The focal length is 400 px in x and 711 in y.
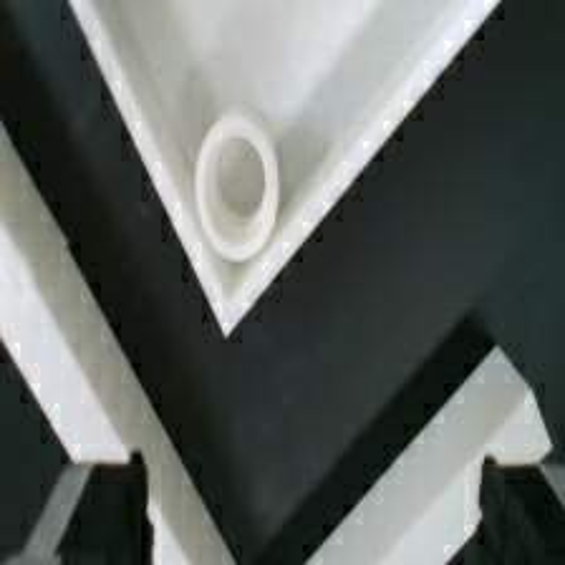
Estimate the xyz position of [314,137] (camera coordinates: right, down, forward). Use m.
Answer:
(0.013, -0.036, 0.182)

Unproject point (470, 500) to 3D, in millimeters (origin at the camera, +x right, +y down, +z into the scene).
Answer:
(86, 59, 188)

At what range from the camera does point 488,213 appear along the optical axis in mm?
193

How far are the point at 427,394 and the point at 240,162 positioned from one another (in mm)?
116

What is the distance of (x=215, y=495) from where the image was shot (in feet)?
0.696

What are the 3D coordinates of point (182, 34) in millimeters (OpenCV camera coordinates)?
(-45, -59, 172)

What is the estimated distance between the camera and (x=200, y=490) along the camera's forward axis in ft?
0.693

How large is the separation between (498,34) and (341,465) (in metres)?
0.138

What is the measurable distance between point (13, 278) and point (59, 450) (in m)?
0.069

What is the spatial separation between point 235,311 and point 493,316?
0.129 m

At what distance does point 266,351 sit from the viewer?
7.86 inches

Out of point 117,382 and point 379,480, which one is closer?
point 117,382

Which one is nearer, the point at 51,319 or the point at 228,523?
the point at 51,319

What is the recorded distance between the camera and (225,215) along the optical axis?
18.4cm

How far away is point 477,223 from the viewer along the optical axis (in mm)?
193

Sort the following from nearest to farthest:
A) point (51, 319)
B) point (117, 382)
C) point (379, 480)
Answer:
point (51, 319), point (117, 382), point (379, 480)

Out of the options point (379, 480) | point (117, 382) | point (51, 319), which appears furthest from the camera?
point (379, 480)

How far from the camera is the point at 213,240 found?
175mm

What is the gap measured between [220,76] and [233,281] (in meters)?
0.051

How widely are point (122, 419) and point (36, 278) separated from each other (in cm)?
4.8

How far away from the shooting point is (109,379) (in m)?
0.180

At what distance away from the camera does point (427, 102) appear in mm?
183

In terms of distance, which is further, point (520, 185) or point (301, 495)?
point (301, 495)
